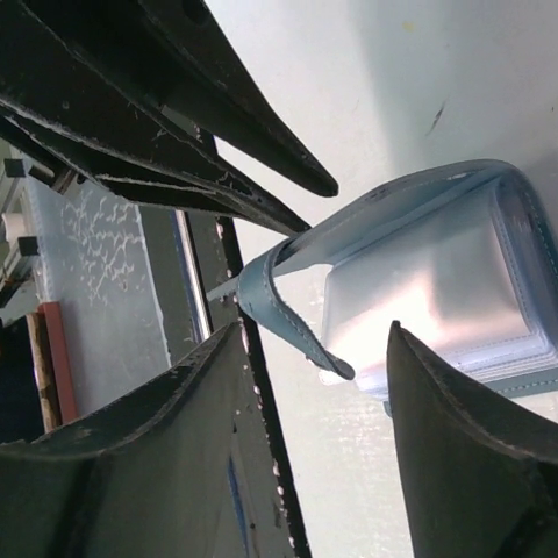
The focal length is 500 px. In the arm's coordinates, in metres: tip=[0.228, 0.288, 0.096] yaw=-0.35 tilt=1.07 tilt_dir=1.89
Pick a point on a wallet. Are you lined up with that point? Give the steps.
Wallet: pixel (438, 249)
Going straight down, the gripper lands at: (442, 307)
Offset right in the picture ≈ -0.003 m
Offset up in the picture ≈ 0.022 m
Picture right, in the arm's axes = (cos(yaw), sin(yaw)) = (cos(-0.35), sin(-0.35)) = (0.939, -0.343)
Picture up, in the arm's axes = (-sin(yaw), cos(yaw)) = (0.343, 0.939)
Move = offset right × picture right + offset up × picture up = -0.003 × (0.939, -0.343) + 0.022 × (0.343, 0.939) = (0.005, 0.022) m
Target = tip + move = (0.228, 0.288) + (0.005, 0.022) = (0.233, 0.310) m
Distance to move = √(0.005² + 0.022²) = 0.023 m
Lined up (within 0.02 m)? 0.023 ≥ 0.02, so no
